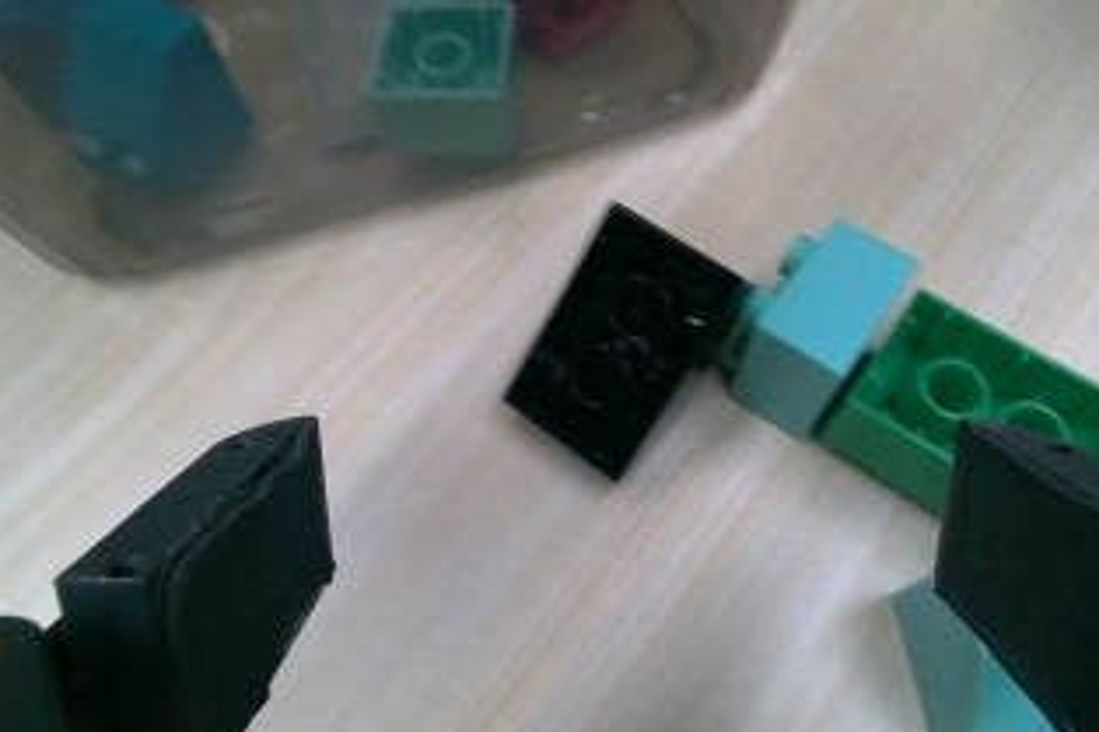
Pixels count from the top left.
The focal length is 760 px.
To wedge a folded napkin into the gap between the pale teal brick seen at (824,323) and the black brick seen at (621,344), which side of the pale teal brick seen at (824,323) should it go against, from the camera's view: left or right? Left
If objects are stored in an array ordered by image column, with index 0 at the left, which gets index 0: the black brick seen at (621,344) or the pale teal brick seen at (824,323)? The black brick
